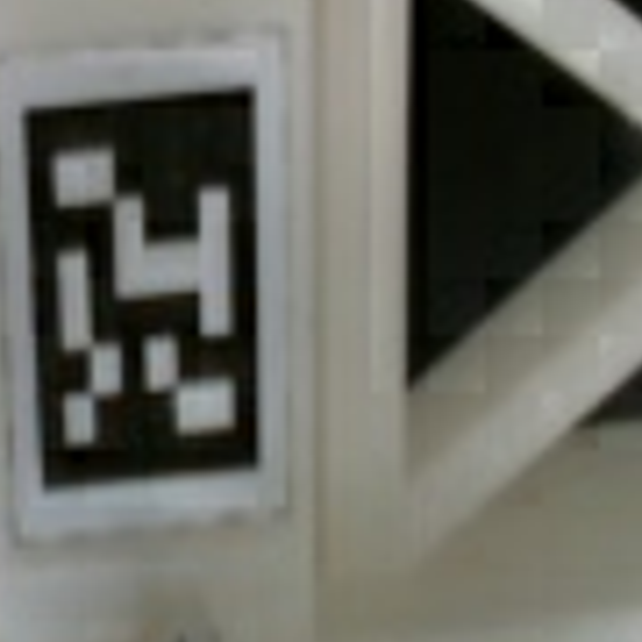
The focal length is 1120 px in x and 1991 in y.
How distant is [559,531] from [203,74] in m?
0.05

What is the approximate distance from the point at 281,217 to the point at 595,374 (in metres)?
0.04

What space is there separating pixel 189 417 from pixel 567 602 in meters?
0.04

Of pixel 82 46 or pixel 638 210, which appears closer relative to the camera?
pixel 82 46

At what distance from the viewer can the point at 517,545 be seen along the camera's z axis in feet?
0.40

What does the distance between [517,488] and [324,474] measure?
28 mm

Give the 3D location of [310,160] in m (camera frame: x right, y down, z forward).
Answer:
(-0.001, -0.008, 0.102)

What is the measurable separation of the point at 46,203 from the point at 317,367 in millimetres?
29

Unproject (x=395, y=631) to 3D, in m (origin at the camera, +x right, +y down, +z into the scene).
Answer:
(0.007, 0.017, 0.111)

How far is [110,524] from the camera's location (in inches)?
4.04

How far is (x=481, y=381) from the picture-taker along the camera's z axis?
123mm

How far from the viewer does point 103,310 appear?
0.328 feet

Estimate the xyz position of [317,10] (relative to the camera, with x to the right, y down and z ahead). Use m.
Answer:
(0.000, -0.016, 0.105)

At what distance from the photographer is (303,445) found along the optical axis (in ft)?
0.34

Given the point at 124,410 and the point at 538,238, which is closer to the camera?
the point at 124,410

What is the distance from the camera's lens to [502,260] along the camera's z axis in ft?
0.69

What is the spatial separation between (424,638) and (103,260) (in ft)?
0.12

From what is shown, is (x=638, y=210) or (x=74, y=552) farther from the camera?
(x=638, y=210)

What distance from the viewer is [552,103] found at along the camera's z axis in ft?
0.68

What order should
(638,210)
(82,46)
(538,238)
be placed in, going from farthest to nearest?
(538,238), (638,210), (82,46)

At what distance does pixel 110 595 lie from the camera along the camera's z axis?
0.339 ft

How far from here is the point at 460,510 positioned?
119 millimetres

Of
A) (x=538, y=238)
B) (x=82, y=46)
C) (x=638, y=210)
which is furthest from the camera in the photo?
(x=538, y=238)
